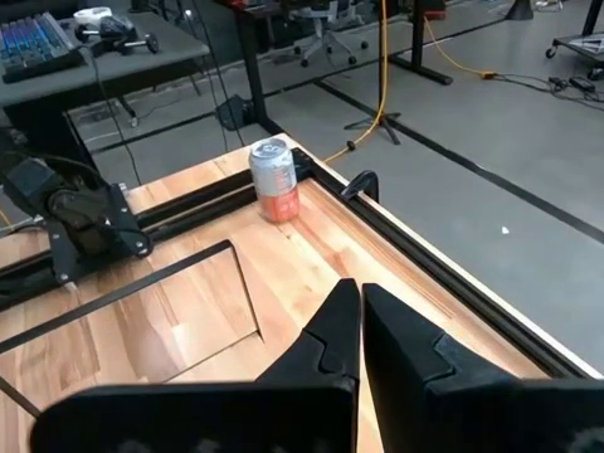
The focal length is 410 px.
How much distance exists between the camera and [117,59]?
0.937 m

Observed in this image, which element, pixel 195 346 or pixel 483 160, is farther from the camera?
pixel 483 160

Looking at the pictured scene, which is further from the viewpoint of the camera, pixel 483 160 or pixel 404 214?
pixel 483 160

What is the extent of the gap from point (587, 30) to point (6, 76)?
13.301 feet

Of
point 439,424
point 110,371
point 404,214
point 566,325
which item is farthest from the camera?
point 404,214

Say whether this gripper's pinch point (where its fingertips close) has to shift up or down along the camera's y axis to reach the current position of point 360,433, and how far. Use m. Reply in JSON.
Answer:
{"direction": "down", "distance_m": 0.187}

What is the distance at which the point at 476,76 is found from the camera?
3094mm

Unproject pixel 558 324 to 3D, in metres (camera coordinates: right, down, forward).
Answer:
(0.920, 0.351, 1.395)

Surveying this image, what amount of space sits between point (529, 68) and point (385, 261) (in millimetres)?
3312

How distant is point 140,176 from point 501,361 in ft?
7.808

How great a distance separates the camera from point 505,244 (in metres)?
1.725

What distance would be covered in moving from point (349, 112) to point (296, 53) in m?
1.223

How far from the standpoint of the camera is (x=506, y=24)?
3947mm

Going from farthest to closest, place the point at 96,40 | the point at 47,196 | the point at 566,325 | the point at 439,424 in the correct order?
the point at 566,325
the point at 96,40
the point at 47,196
the point at 439,424

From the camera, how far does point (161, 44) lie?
0.996 m

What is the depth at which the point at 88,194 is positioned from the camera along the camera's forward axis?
22.56 inches

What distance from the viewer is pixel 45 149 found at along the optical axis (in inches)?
36.80

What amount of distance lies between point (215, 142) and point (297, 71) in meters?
1.290

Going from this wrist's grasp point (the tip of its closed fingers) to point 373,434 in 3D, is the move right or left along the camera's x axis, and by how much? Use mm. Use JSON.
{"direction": "right", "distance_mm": 52}

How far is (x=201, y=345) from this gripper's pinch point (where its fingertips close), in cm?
44.0

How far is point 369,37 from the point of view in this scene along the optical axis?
3890 millimetres

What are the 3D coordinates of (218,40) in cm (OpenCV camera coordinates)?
(-68.0, -152.2, 337.8)

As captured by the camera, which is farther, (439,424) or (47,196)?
(47,196)

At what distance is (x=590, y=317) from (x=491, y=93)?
1.962 metres

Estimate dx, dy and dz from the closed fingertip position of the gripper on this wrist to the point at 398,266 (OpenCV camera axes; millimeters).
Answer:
(117, 37, 453)

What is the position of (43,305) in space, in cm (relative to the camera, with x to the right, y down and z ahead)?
(-36.0, 11.0, 59.1)

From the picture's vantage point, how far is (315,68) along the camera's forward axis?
11.565 ft
